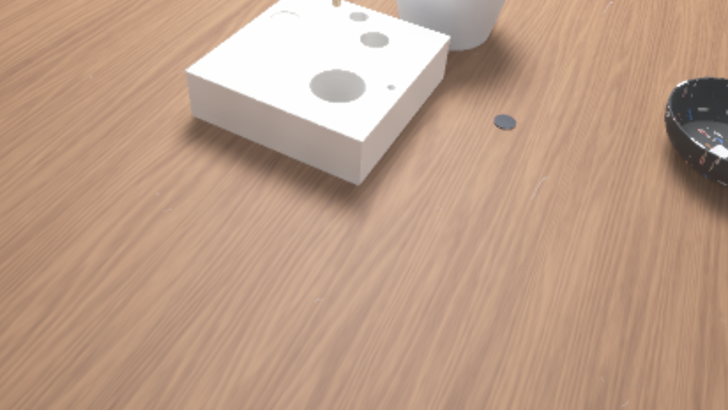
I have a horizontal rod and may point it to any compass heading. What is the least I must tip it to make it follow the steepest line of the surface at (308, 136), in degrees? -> 90°
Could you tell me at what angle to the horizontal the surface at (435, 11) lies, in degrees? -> 79°
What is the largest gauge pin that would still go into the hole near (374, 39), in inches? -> 1.3 inches
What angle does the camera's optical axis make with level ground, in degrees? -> 47°
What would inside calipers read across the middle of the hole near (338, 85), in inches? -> 2.1 inches
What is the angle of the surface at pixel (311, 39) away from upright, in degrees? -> 90°
